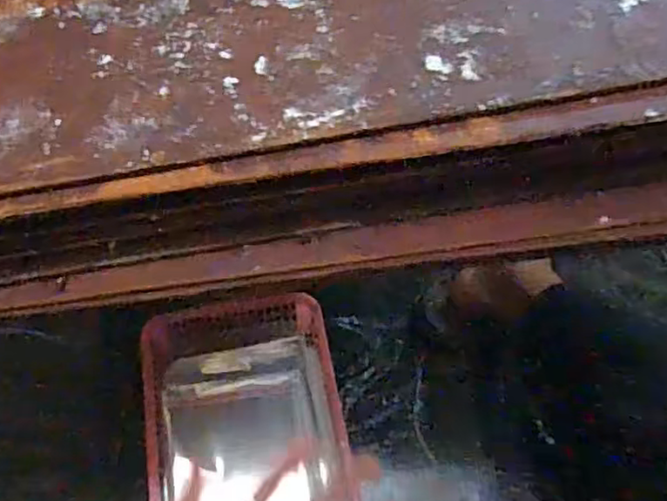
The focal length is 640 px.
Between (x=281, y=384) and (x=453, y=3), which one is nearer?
(x=453, y=3)

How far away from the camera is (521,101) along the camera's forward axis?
0.35 meters

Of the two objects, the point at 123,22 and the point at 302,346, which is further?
the point at 302,346

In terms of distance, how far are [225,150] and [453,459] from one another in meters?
0.52

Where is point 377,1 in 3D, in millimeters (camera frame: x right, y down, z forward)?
(27, -151, 382)

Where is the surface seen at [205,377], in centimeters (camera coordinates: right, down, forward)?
(-13.6, 13.4, 67.9)

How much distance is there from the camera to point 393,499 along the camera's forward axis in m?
0.72

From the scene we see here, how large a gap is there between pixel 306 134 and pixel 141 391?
42.7cm

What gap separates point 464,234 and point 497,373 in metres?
0.41

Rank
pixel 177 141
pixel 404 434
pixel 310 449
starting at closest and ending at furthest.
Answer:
pixel 177 141 < pixel 310 449 < pixel 404 434

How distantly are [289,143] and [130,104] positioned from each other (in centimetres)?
9.2

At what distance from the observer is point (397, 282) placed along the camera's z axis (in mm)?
768

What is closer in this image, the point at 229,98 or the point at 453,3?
the point at 229,98

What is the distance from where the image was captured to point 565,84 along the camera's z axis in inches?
14.10

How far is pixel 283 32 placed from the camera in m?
0.37

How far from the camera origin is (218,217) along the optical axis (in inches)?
14.36

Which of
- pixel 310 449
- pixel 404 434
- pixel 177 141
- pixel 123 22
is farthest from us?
pixel 404 434

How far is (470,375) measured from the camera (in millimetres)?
754

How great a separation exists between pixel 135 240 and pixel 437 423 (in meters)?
0.48

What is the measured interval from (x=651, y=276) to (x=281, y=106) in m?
0.65

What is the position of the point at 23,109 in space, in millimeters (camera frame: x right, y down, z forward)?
(-173, -78, 332)

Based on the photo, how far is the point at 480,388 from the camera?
2.464ft

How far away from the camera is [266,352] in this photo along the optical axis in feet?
2.29
